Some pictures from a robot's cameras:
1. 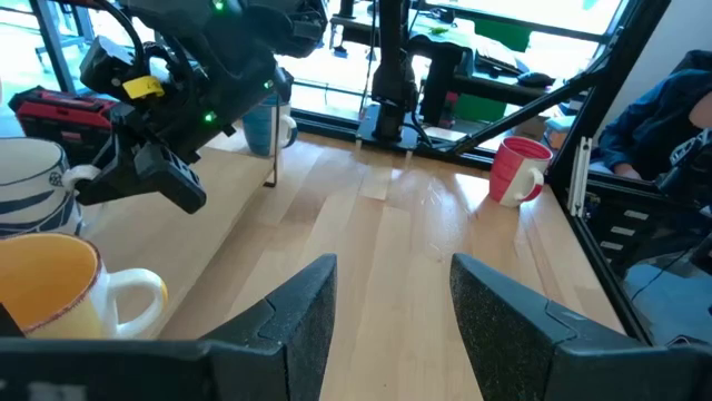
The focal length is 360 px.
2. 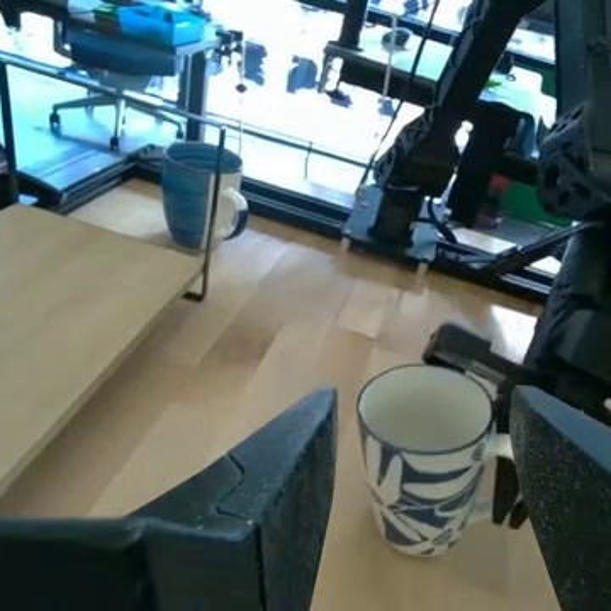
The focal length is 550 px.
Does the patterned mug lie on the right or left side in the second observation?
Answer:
Right
